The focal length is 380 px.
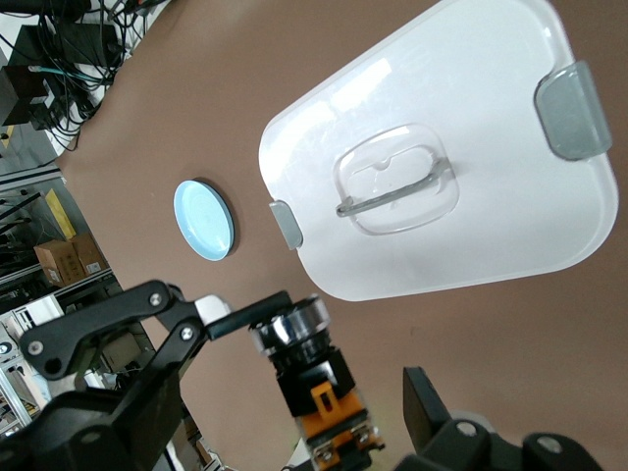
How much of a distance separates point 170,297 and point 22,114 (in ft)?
4.00

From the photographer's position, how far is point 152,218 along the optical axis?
3.304 ft

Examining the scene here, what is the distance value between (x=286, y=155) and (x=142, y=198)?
0.70 metres

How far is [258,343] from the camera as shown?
0.17 meters

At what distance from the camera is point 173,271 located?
1044mm

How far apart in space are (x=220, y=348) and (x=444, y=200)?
2.829 ft

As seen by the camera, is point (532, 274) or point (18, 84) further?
point (18, 84)

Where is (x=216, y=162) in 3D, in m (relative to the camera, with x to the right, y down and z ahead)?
(-0.200, -0.150, 0.761)

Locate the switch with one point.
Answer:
(314, 378)

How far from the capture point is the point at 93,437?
4.04 inches

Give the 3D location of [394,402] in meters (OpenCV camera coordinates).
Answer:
(0.147, 0.309, 0.704)

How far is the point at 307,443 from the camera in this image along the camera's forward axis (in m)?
0.16

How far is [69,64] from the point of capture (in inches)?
35.62

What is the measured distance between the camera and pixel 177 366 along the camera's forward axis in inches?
5.84

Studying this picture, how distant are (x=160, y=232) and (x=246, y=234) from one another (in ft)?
1.15

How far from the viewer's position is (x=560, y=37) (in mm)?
262

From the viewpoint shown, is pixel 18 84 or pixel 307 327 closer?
pixel 307 327

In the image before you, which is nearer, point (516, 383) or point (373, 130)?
point (373, 130)
